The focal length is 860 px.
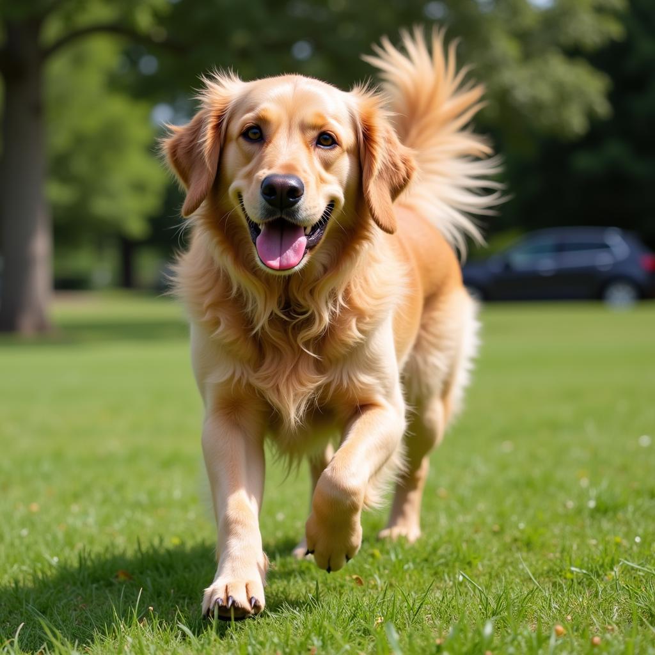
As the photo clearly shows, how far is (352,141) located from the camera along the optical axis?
3.81 meters

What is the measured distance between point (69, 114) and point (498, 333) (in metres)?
26.4

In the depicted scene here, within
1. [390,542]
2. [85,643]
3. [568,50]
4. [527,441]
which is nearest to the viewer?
[85,643]

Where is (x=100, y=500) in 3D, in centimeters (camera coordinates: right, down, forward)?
(-137, 104, 518)

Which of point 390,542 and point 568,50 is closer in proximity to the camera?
point 390,542

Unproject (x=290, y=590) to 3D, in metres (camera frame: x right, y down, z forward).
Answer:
(-0.15, 1.05, 3.41)

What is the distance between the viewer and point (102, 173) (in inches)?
1602

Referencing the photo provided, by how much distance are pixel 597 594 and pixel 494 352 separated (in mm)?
11828

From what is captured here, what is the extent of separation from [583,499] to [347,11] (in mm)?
15490

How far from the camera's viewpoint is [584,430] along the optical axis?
7227 mm

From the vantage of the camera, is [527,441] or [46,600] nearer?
[46,600]

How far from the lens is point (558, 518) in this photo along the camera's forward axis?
4.39 m

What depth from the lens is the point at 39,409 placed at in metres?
9.27

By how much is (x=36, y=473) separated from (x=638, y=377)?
756 centimetres

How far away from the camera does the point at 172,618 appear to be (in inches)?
120

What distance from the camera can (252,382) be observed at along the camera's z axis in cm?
348

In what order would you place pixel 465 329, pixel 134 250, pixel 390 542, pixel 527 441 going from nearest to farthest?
1. pixel 390 542
2. pixel 465 329
3. pixel 527 441
4. pixel 134 250

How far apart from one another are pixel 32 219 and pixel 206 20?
19.0 feet

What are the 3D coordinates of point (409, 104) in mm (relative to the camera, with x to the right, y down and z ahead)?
(504, -1367, 5270)

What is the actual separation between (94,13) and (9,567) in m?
20.6

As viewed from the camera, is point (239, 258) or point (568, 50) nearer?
point (239, 258)

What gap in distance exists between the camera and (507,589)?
302 centimetres

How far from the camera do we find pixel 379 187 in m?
3.82
